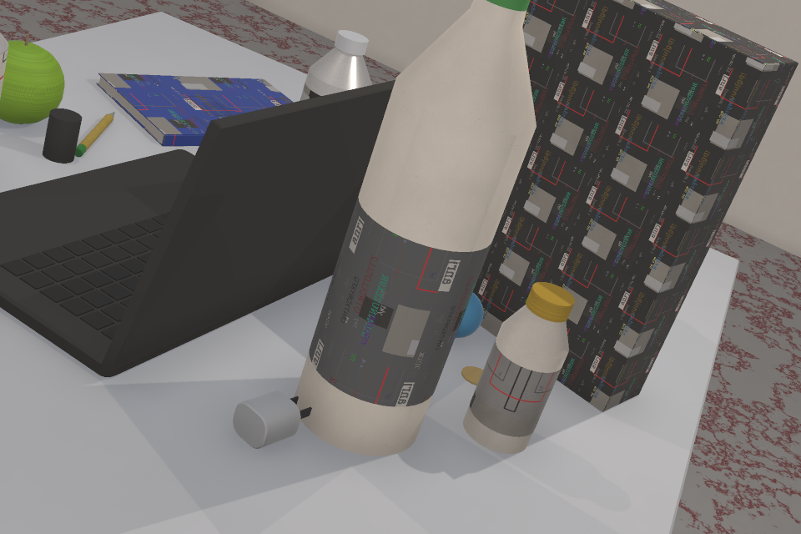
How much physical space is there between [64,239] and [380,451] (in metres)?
0.29

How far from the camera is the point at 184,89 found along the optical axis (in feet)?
3.85

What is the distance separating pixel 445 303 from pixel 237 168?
0.15 metres

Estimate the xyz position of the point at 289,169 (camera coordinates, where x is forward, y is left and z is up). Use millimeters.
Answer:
(732, 71, 63)

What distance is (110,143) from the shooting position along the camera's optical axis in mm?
1034

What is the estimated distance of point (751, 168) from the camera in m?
4.07

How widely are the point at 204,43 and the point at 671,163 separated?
0.72m

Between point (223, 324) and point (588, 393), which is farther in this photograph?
point (588, 393)

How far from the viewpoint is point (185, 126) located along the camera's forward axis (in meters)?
1.09

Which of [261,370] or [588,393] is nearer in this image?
[261,370]

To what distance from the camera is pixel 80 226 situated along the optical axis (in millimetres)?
859

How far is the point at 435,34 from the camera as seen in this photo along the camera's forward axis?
4467 millimetres

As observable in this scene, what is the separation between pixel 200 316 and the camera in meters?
0.77

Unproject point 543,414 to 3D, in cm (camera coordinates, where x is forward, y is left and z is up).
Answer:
(84.9, -10.7, -11.0)

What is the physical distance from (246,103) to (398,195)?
0.57 meters

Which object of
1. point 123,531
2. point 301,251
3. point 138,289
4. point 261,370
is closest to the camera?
point 123,531

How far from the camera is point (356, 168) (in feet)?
2.70
